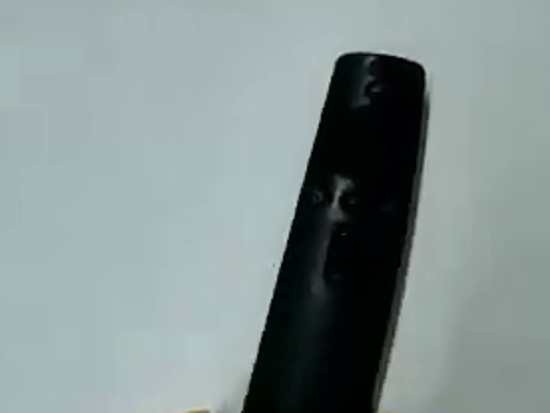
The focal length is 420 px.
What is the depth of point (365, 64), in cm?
15.6
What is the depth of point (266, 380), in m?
0.121
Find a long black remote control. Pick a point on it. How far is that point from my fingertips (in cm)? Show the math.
Where the fingertips would meet: pixel (287, 367), depth ≈ 12.4 cm
Long black remote control: pixel (311, 386), depth ≈ 11.7 cm
Forward = object depth - fingertip depth = 11.7 - 12.4 = -0.7 cm
Right of the fingertips ≈ 0.7 cm
Down from the fingertips ≈ 0.3 cm
Straight-line distance = sqrt(forward^2 + right^2 + down^2) = sqrt((-0.7)^2 + 0.7^2 + 0.3^2) = 1.0 cm
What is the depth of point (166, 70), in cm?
19.2
